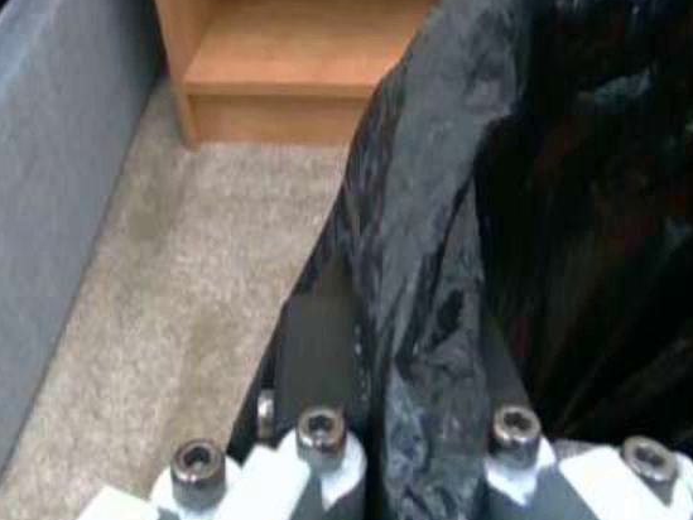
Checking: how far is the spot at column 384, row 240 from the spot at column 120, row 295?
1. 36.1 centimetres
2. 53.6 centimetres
2
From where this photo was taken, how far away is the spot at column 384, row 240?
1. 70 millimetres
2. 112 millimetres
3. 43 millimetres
2
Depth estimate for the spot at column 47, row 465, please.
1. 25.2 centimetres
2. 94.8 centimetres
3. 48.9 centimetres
3
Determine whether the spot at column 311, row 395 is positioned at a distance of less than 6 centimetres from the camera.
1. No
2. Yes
1
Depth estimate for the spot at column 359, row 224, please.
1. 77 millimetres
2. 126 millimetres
2
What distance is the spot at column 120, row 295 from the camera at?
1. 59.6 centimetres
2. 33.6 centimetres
1
